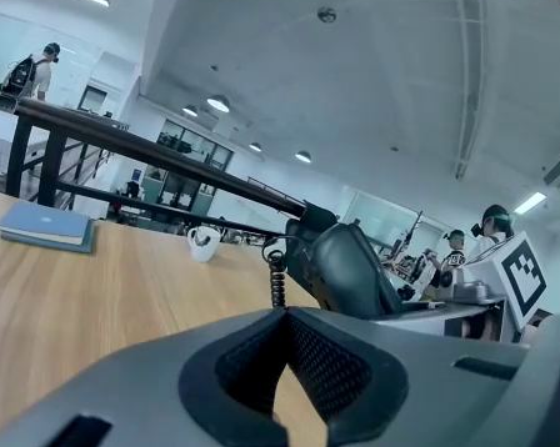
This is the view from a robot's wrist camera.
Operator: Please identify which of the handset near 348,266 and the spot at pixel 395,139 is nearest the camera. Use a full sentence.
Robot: From the camera's viewpoint, the closer of the handset near 348,266 and the spot at pixel 395,139 is the handset near 348,266.
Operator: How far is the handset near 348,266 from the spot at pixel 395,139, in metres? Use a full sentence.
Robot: The direct distance between the handset near 348,266 and the spot at pixel 395,139 works out to 4.55 metres.
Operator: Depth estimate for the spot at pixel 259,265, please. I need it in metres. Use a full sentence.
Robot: From the lens, the spot at pixel 259,265 is about 0.73 metres away.
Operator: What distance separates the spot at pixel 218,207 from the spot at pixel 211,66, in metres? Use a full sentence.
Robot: The Euclidean distance from the spot at pixel 218,207 to the spot at pixel 211,66 measures 4.32 metres.
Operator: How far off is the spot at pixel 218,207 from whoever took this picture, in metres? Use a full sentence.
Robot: Looking through the camera, the spot at pixel 218,207 is about 6.38 metres away.
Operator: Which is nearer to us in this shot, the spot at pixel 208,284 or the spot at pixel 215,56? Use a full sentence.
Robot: Of the spot at pixel 208,284 and the spot at pixel 215,56, the one in front from the camera's view is the spot at pixel 208,284.
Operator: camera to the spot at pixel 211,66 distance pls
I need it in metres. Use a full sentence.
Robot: The spot at pixel 211,66 sits 3.16 metres from the camera.
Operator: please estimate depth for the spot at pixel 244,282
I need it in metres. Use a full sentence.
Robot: Judging by eye, the spot at pixel 244,282 is 0.56 metres from the camera.
